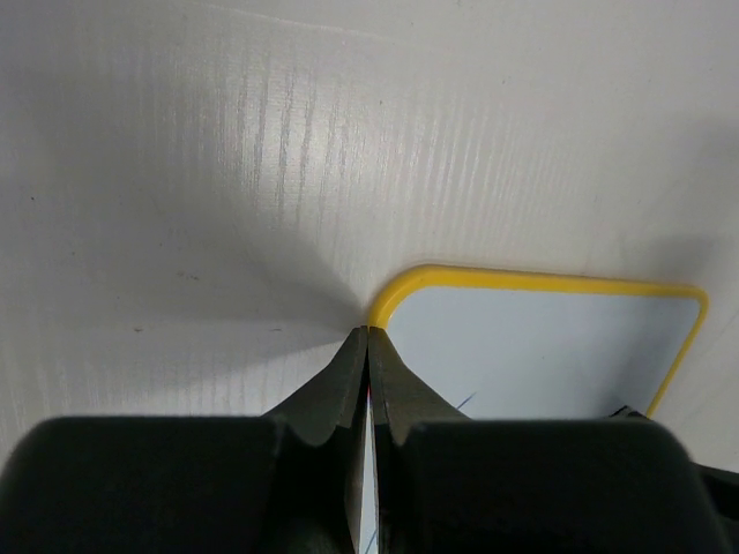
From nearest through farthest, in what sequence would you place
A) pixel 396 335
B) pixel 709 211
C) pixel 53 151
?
pixel 53 151 → pixel 396 335 → pixel 709 211

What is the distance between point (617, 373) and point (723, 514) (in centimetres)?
8.7

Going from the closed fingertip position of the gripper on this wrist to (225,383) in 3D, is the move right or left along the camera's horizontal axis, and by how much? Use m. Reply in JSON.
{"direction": "left", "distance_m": 0.044}

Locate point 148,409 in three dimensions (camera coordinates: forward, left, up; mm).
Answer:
(133, 67, -37)

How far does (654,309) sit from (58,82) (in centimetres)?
25.7

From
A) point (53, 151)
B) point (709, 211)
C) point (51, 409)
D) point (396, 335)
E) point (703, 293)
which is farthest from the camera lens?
point (703, 293)

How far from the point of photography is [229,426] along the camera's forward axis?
3.4 centimetres

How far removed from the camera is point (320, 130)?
0.401ft

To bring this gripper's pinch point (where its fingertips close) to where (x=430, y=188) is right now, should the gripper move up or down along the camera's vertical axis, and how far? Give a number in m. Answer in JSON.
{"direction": "up", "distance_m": 0.048}

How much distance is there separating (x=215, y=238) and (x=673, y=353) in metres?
0.262

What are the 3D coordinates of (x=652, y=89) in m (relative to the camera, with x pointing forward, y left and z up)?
(0.169, -0.105, 0.073)

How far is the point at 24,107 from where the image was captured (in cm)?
9.4

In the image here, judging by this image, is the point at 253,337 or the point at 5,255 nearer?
the point at 5,255

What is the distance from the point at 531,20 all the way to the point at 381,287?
0.094 meters

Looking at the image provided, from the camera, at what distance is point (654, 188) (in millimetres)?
193

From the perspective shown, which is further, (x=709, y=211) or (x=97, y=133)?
(x=709, y=211)

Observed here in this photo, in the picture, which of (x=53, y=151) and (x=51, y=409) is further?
(x=51, y=409)

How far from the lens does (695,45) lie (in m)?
0.169

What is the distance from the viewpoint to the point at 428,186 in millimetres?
144

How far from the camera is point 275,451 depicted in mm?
32

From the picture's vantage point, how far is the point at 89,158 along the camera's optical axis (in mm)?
102

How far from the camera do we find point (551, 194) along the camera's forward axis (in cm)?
16.8

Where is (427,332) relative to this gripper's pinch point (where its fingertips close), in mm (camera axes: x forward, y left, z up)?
(19, -22, -1)

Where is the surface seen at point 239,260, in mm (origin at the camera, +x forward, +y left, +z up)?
(127, 38, 7)

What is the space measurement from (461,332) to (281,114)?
104mm

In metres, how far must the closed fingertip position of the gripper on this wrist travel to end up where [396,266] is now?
0.025

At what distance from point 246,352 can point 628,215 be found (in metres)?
0.165
